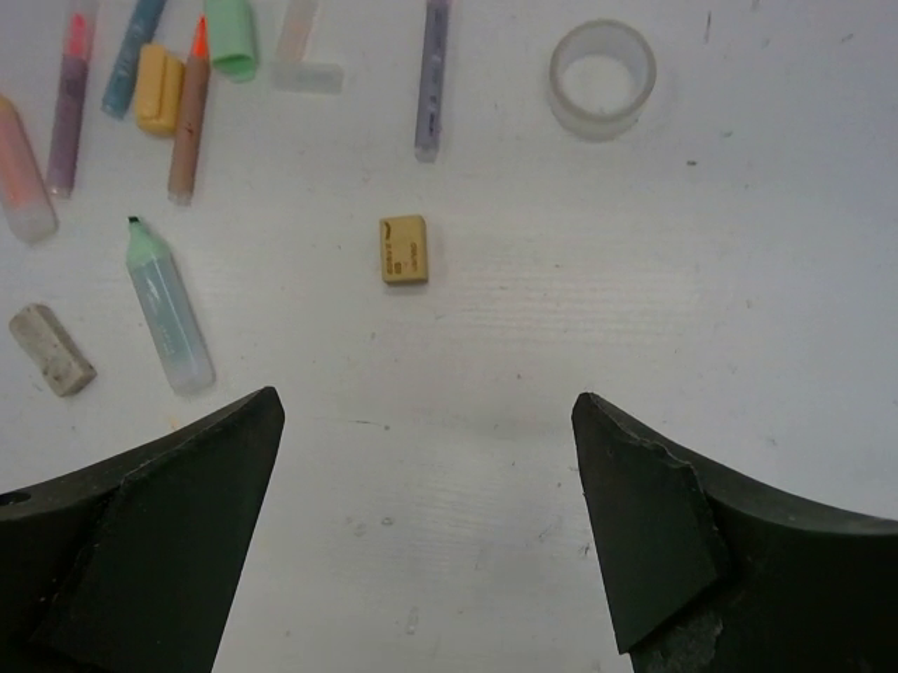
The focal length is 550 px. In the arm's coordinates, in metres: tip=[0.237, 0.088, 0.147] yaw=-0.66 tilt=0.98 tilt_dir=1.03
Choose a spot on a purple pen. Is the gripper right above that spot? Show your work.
Purple pen: at (73, 59)
Spot straight below the gripper: (479, 400)
Error right in the image ≈ -0.232 m
Error up in the image ≈ 0.191 m
Image right, in the arm's axes = (cos(yaw), sin(yaw)) = (cos(-0.66), sin(-0.66)) = (0.790, -0.613)
Image up, in the arm's axes = (-sin(yaw), cos(yaw)) = (0.613, 0.790)
Move = error right × image right + error up × image up = -0.232 × (0.790, -0.613) + 0.191 × (0.613, 0.790) = (-0.066, 0.293) m
Goal = tip + move = (0.237, 0.088) + (-0.066, 0.293) = (0.171, 0.381) m
Length of the move = √((-0.066)² + 0.293²) = 0.300 m
Lined up (within 0.02 m)? 0.300 ≥ 0.02, so no
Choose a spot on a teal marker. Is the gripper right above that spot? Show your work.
Teal marker: at (183, 351)
Spot straight below the gripper: (479, 400)
Error right in the image ≈ -0.156 m
Error up in the image ≈ 0.023 m
Image right, in the arm's axes = (cos(yaw), sin(yaw)) = (cos(-0.66), sin(-0.66)) = (0.790, -0.613)
Image up, in the arm's axes = (-sin(yaw), cos(yaw)) = (0.613, 0.790)
Move = error right × image right + error up × image up = -0.156 × (0.790, -0.613) + 0.023 × (0.613, 0.790) = (-0.109, 0.114) m
Goal = tip + move = (0.237, 0.088) + (-0.109, 0.114) = (0.128, 0.202) m
Length of the move = √((-0.109)² + 0.114²) = 0.158 m
Lined up (within 0.02 m)? 0.158 ≥ 0.02, so no
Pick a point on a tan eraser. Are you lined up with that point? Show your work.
Tan eraser: at (35, 328)
Spot straight below the gripper: (479, 400)
Error right in the image ≈ -0.248 m
Error up in the image ≈ 0.036 m
Image right, in the arm's axes = (cos(yaw), sin(yaw)) = (cos(-0.66), sin(-0.66)) = (0.790, -0.613)
Image up, in the arm's axes = (-sin(yaw), cos(yaw)) = (0.613, 0.790)
Move = error right × image right + error up × image up = -0.248 × (0.790, -0.613) + 0.036 × (0.613, 0.790) = (-0.174, 0.180) m
Goal = tip + move = (0.237, 0.088) + (-0.174, 0.180) = (0.063, 0.268) m
Length of the move = √((-0.174)² + 0.180²) = 0.250 m
Lined up (within 0.02 m)? 0.250 ≥ 0.02, so no
